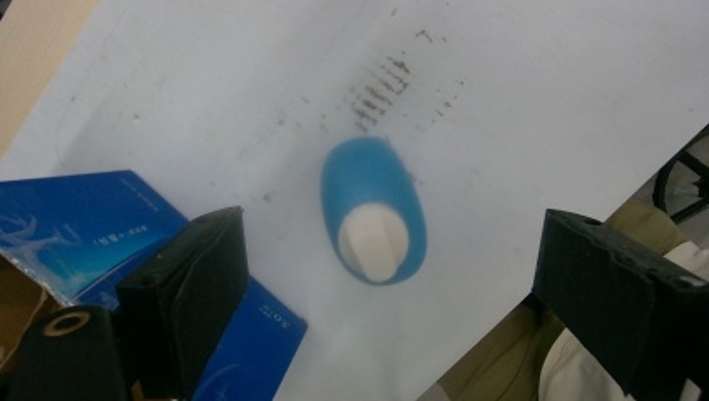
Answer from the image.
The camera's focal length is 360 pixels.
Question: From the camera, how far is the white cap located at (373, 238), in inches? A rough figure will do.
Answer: 6 in

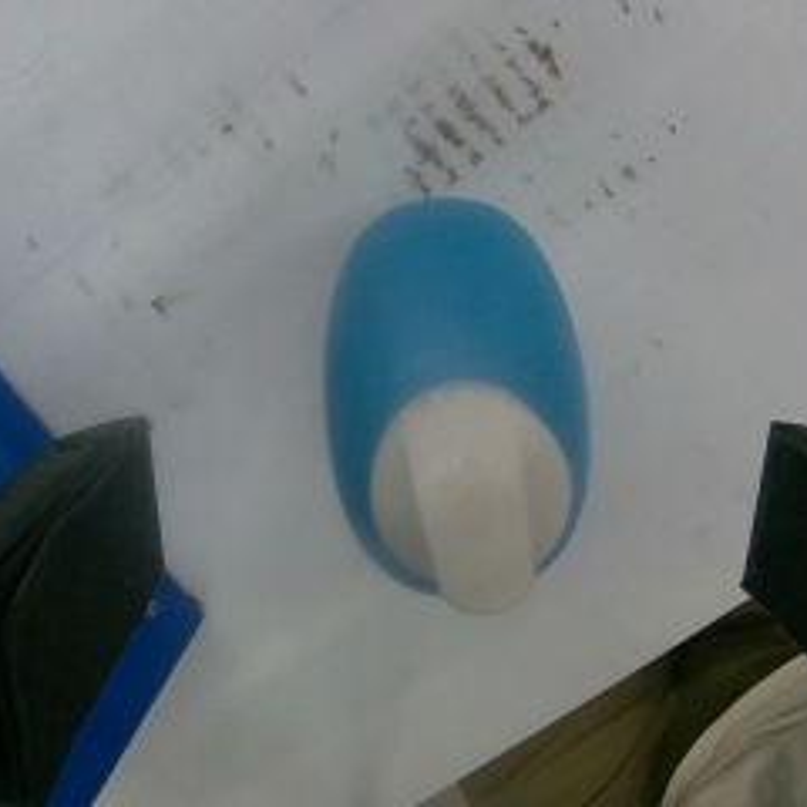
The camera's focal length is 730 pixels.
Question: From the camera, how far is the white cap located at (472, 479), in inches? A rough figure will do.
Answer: 4 in

